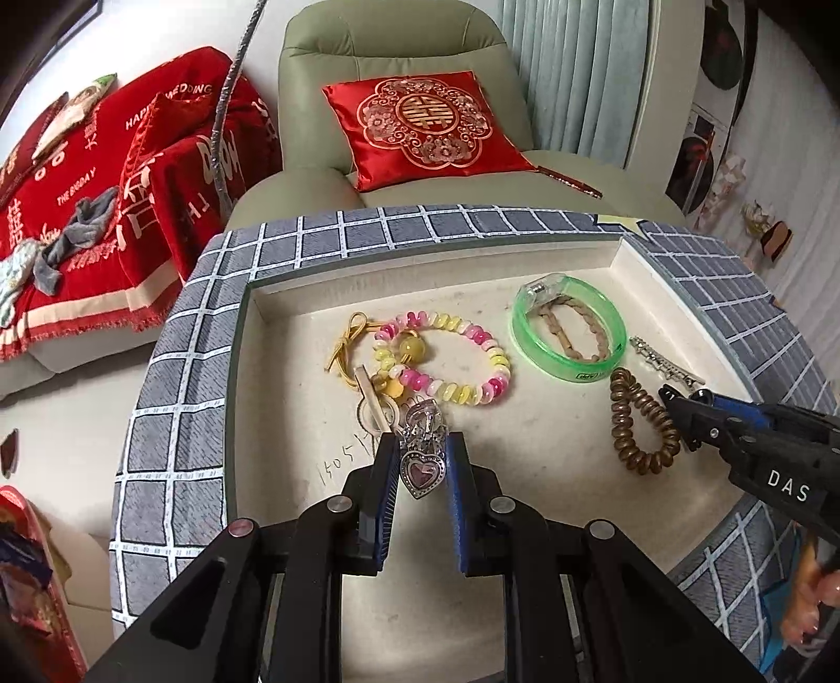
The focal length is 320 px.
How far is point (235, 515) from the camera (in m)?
0.094
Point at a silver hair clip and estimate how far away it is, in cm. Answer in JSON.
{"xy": [654, 359], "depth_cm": 17.7}
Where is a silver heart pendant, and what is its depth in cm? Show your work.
Position in the image: (421, 471)
Opposite edges: (408, 451), (435, 487)
Span in the image = sqrt((435 - 408)^2 + (487 - 451)^2) = 45 px
True span ≈ 1.8 cm
Depth = focal length * true span / span in the image = 320 * 1.8 / 45 = 12.8 cm
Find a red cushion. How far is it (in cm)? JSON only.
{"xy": [407, 126], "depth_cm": 56.6}
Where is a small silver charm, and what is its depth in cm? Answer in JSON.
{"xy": [424, 437], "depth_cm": 13.3}
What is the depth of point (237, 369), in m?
0.137
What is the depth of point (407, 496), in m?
0.130
